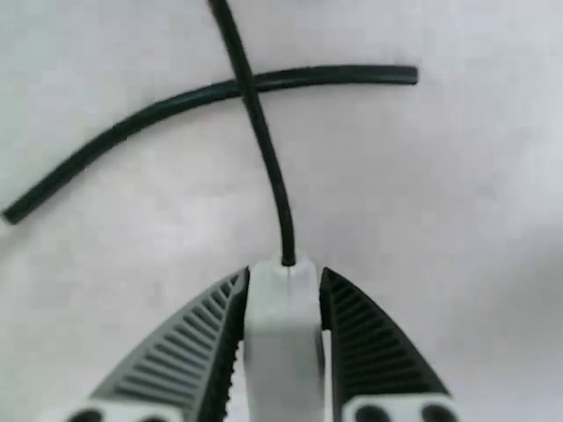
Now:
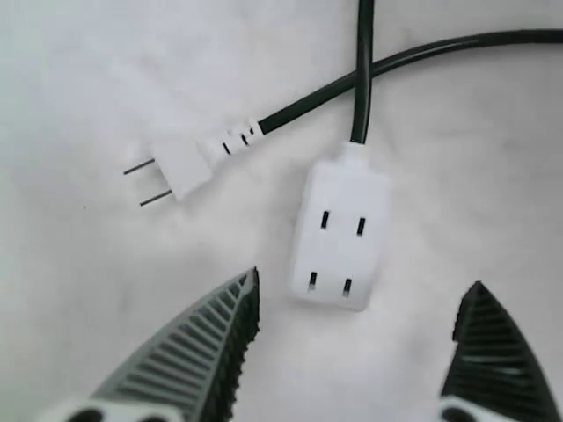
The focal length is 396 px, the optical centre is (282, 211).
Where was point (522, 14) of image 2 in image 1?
[295, 44]
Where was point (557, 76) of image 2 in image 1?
[349, 108]
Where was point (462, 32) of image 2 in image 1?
[231, 73]
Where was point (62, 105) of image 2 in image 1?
out of view
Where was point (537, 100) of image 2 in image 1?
[333, 138]
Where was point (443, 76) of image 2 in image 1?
[225, 125]
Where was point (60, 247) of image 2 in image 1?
out of view
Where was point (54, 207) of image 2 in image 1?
out of view
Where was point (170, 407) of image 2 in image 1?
on the gripper
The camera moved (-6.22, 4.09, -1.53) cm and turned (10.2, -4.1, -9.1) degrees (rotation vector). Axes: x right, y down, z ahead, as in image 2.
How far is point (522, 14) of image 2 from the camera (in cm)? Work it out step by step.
Match in image 1: (295, 44)
Lens distortion: small
With the camera's turn undone = (295, 44) rotated by (-10.2, 4.1, 9.1) degrees = (342, 127)
Shift in x = 342 − 522 = -180 px
Pixels from centre = 342 − 282 = 60 px
Depth = (focal length × move right − pixels from centre × move ahead) / shift = (396 × (-6.22) − 60 × (-1.53)) / (-180) = (-2463.12 − (-91.8)) / (-180) = -2371.32 / (-180) = 13.2 cm
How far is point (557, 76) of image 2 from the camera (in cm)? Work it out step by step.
Match in image 1: (349, 108)
Lens distortion: small
With the camera's turn undone = (349, 108) rotated by (-10.2, 4.1, 9.1) degrees = (386, 193)
Shift in x = 386 − 557 = -171 px
Pixels from centre = 386 − 282 = 104 px
Depth = (focal length × move right − pixels from centre × move ahead) / shift = (396 × (-6.22) − 104 × (-1.53)) / (-171) = (-2463.12 − (-159.12)) / (-171) = -2304 / (-171) = 13.5 cm
